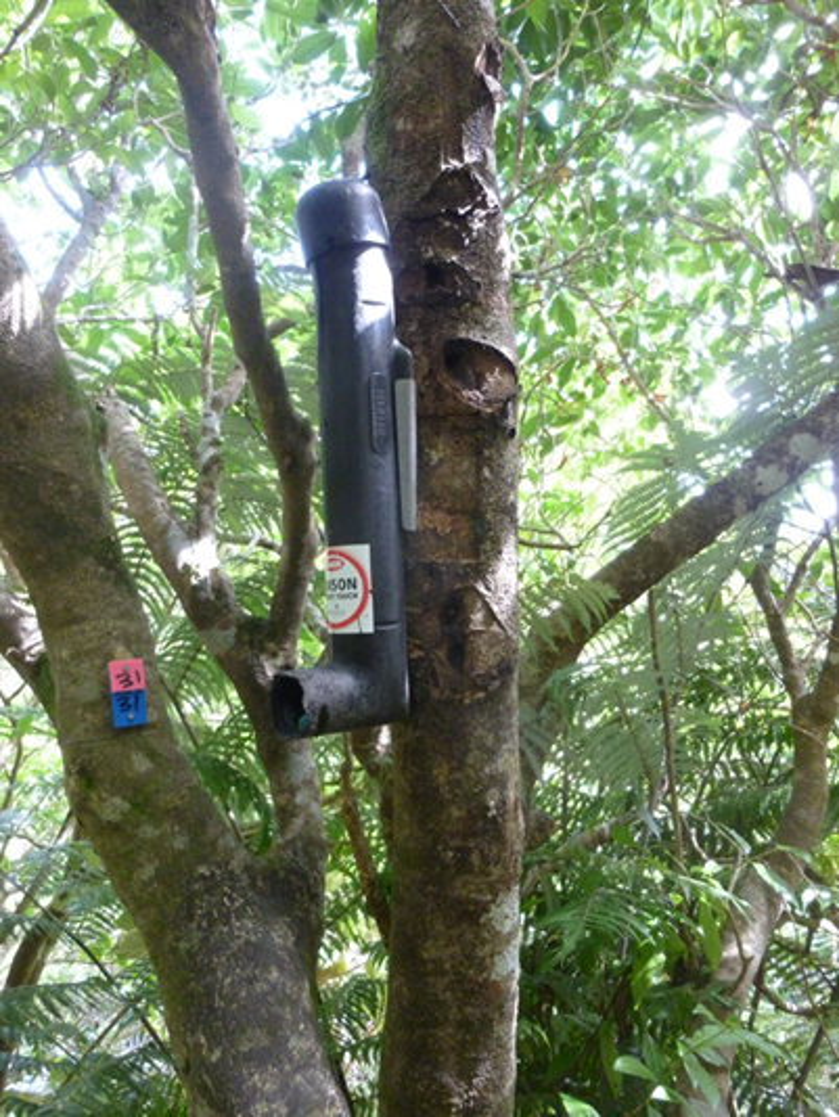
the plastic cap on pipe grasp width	6.9 cm.
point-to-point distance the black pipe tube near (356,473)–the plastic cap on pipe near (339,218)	20.6 cm.
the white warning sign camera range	110.1 cm.
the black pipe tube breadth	6.7 cm.
